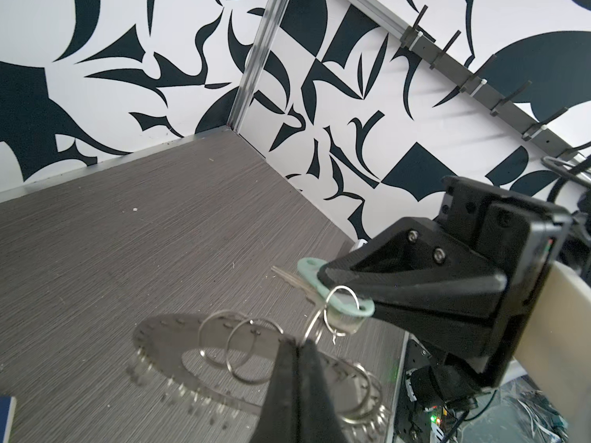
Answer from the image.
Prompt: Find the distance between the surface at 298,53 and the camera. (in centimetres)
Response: 68.1

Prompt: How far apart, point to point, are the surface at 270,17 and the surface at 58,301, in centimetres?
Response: 71.2

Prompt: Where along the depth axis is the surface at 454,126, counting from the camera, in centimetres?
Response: 59.3

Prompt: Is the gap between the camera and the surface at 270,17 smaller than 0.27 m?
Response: No.

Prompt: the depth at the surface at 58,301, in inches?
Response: 14.5

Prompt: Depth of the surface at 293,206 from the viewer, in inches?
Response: 29.0

